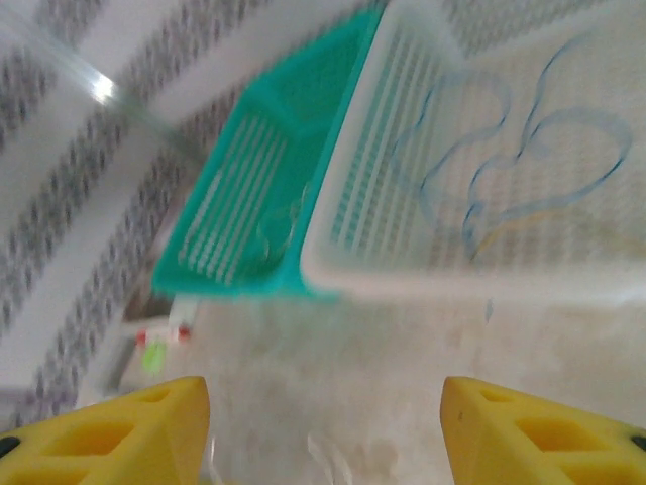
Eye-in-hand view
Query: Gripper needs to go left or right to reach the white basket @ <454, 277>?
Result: right
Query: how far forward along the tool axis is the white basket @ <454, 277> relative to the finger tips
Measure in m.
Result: 0.109 m
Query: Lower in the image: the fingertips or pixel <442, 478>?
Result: pixel <442, 478>
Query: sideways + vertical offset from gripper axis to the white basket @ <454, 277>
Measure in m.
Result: 0.068 m to the right / 0.031 m down
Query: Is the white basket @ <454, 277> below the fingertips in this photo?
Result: no
